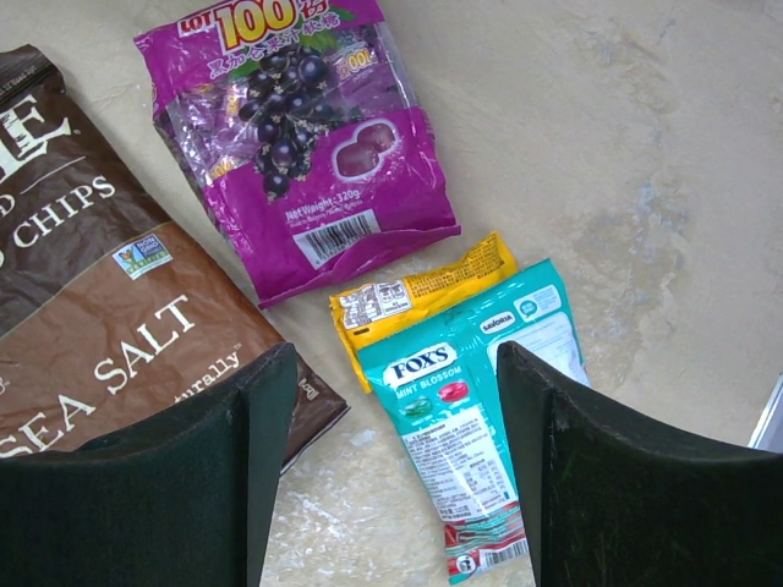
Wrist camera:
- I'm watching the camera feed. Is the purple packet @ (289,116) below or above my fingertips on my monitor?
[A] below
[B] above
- B
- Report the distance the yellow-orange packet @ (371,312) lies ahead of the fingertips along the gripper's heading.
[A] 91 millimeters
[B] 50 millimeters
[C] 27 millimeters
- A
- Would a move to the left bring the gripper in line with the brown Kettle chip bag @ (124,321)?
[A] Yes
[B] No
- A
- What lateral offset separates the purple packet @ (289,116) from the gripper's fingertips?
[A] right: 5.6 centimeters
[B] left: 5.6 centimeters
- B
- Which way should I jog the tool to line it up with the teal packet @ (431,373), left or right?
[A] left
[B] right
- B
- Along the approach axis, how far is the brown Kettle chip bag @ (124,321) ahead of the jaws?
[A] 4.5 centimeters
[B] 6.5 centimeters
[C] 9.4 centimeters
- B
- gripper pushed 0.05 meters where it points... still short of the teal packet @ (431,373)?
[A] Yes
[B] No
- A
